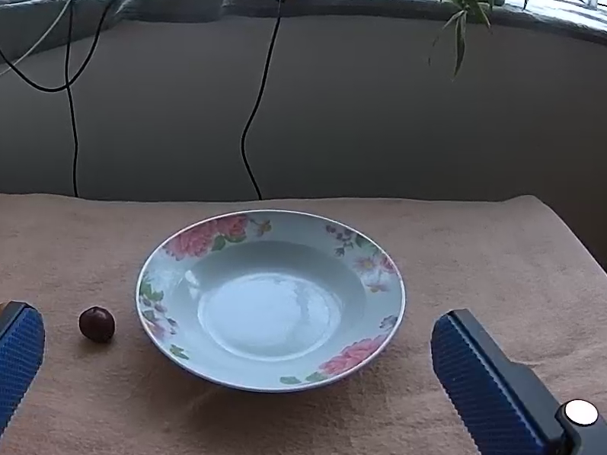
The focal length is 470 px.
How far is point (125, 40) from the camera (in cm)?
53.7
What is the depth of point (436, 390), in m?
0.249
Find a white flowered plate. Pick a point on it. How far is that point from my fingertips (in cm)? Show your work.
Where the fingertips would meet: at (238, 305), depth ~ 12.9 cm
White flowered plate: at (276, 302), depth ~ 32.9 cm
Ahead = object depth - fingertip depth = 32.9 - 12.9 = 20.0 cm
Right of the fingertips ~ 2.9 cm
Down from the fingertips ~ 5.4 cm
Total distance = sqrt(ahead**2 + right**2 + down**2) = sqrt(20.0**2 + 2.9**2 + 5.4**2) = 20.9 cm
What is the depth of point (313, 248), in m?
0.361
